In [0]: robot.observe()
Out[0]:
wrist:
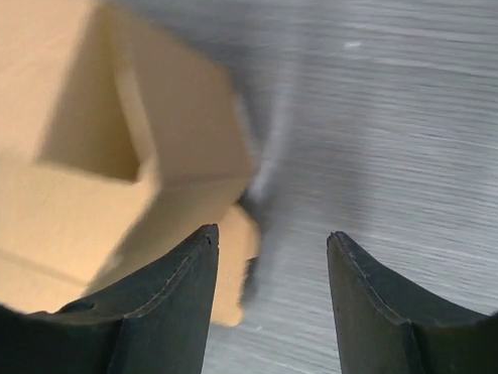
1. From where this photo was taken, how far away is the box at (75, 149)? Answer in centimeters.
About 11.9 cm.
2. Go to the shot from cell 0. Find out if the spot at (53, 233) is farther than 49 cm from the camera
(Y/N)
N.
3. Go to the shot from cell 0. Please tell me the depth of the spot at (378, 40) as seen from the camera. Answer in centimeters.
About 18.0 cm.
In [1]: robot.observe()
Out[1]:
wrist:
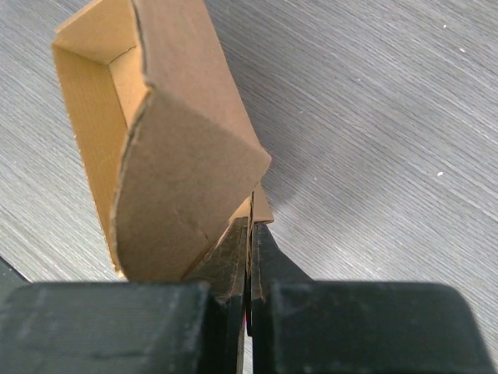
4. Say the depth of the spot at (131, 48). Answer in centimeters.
About 26.3 cm.
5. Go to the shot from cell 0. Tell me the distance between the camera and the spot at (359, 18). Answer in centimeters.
About 18.1 cm.
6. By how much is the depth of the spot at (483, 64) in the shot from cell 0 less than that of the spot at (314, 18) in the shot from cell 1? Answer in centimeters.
8.2 cm.
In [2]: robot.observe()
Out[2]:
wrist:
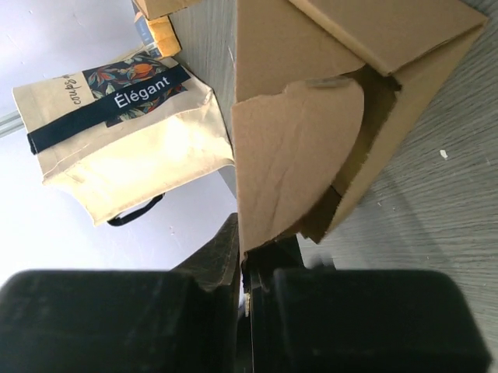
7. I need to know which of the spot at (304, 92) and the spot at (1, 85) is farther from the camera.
The spot at (1, 85).
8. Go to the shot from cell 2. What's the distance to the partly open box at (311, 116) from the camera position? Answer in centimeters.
About 9.1 cm.
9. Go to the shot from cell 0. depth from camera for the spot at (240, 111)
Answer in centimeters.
About 20.3 cm.
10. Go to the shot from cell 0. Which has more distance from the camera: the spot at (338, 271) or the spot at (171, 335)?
The spot at (338, 271).
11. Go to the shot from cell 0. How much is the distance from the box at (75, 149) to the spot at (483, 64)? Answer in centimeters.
About 16.9 cm.
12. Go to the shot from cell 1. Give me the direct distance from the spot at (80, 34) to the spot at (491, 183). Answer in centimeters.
About 31.7 cm.
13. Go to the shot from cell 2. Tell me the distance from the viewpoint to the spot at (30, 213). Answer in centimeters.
About 70.9 cm.
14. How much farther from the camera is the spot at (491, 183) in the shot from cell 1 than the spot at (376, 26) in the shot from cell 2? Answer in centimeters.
12.9 cm.
